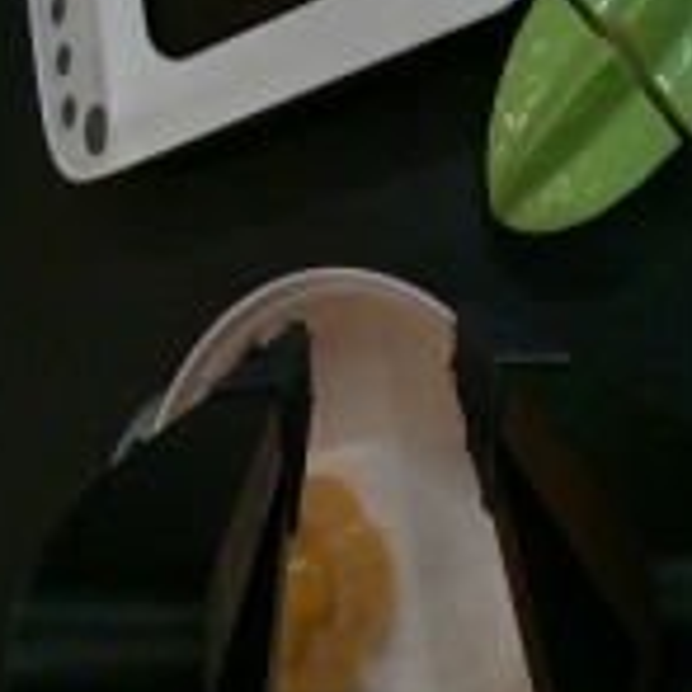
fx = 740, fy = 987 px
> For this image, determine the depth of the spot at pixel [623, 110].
~19.3cm
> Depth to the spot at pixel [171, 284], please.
~26.1cm
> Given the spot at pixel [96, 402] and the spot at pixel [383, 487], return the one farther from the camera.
The spot at pixel [96, 402]
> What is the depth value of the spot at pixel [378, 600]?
~22.5cm
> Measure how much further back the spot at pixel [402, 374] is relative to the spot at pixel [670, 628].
~14.4cm
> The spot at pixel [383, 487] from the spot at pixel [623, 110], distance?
~10.7cm
